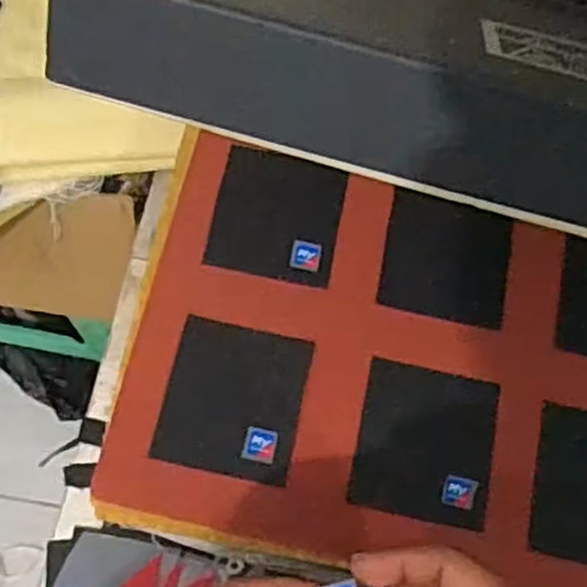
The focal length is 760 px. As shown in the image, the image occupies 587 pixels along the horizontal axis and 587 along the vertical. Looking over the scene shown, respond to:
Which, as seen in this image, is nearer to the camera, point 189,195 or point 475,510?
point 475,510

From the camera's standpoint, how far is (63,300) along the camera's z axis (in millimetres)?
763

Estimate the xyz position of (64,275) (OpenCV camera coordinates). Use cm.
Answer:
(-22.2, -1.8, 74.5)

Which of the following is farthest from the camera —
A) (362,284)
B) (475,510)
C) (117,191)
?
(117,191)

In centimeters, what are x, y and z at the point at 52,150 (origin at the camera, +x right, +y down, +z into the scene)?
(-21.5, -12.8, 68.6)

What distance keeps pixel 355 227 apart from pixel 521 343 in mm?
141

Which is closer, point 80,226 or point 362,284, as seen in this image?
point 362,284

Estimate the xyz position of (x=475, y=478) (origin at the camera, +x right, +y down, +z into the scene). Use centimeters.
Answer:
(11.8, 12.0, 49.3)

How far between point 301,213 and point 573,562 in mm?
292

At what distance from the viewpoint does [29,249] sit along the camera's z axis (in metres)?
0.71

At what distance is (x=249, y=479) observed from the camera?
0.49 meters

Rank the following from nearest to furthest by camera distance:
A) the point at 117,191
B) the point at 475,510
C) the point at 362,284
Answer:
the point at 475,510 < the point at 362,284 < the point at 117,191

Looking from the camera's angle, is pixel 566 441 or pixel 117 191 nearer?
pixel 566 441

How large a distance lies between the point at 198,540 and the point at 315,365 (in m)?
0.14

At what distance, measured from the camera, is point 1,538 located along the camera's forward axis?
3.874 feet

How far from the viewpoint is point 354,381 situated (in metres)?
0.51

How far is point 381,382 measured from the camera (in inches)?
20.30

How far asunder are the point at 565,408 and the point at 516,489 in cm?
6.6

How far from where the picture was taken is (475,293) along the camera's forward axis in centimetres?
53.1

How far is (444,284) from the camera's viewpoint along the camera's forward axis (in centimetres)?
53.4

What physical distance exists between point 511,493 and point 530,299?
0.13 metres

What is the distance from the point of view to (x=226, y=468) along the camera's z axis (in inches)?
19.25

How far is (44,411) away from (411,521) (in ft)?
2.90
